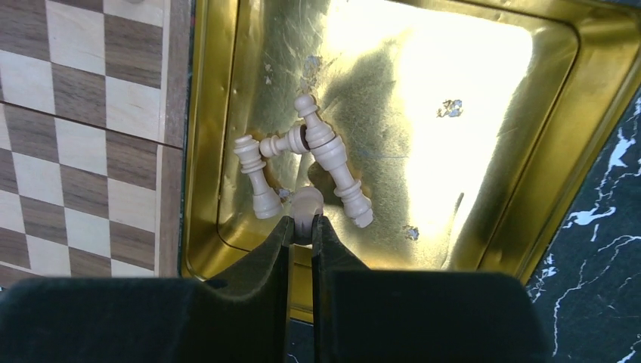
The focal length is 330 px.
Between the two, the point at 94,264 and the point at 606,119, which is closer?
the point at 606,119

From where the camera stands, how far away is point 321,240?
109 millimetres

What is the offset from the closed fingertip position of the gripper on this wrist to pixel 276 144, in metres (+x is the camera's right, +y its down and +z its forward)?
(-0.017, -0.040, 0.033)

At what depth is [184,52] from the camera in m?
0.16

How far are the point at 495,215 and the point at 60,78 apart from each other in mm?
251

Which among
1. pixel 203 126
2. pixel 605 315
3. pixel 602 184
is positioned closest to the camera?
pixel 203 126

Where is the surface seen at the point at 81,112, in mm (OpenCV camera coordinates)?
(-132, -40, 178)

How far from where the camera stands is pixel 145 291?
0.03 meters

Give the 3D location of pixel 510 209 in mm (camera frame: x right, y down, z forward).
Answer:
(107, 14, 184)

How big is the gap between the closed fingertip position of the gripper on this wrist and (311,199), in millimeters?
24

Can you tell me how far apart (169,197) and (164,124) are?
0.04 metres

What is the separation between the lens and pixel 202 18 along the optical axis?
0.13 meters

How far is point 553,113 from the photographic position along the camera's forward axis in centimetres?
16.5

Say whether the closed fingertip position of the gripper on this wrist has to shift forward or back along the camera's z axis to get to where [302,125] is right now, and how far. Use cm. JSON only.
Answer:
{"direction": "forward", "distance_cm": 2.9}

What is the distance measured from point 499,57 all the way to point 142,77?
0.18m

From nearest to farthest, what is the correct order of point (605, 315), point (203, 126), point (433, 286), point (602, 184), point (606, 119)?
point (433, 286) → point (606, 119) → point (203, 126) → point (602, 184) → point (605, 315)

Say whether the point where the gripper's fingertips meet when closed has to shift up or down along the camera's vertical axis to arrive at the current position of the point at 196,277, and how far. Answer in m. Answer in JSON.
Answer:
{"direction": "down", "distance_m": 0.033}

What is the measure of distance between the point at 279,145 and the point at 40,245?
0.593 feet

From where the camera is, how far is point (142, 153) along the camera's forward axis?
182 millimetres

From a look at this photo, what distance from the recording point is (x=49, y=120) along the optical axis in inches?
7.19

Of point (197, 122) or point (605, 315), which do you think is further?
point (605, 315)

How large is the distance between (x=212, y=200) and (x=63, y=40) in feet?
0.36

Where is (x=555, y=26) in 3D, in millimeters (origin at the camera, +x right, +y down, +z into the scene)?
(110, -74, 153)

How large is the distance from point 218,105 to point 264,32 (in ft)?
0.15

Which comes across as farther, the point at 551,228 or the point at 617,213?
the point at 617,213

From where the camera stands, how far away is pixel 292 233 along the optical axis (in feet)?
0.41

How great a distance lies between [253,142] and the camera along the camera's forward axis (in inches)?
7.16
